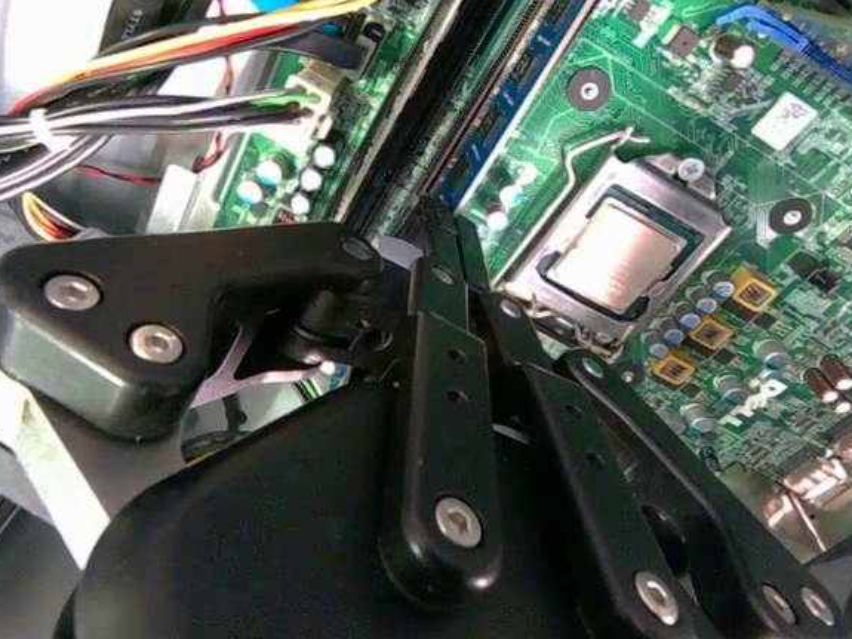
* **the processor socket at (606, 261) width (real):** 57 mm
